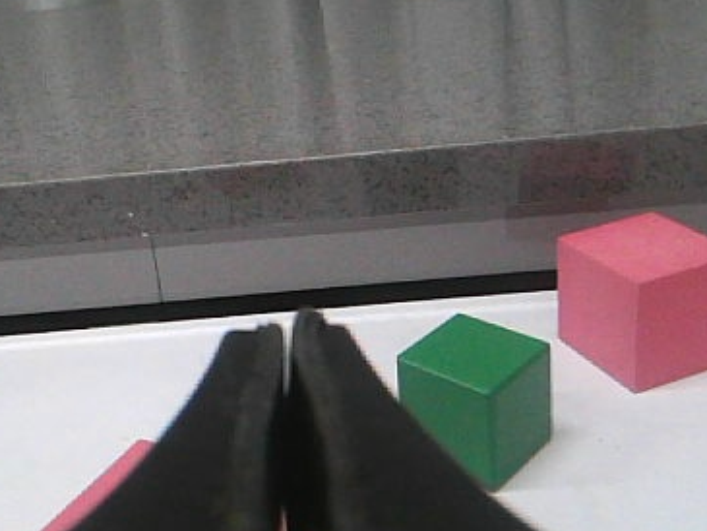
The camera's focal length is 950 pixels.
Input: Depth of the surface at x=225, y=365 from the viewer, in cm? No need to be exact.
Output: 11 cm
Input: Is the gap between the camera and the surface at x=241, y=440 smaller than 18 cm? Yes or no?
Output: Yes
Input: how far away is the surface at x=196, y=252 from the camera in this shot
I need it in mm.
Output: 560 mm
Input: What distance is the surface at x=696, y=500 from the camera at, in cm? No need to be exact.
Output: 41 cm
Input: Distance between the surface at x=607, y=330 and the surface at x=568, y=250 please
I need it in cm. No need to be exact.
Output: 4 cm
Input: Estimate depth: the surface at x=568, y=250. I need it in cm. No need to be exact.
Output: 49 cm
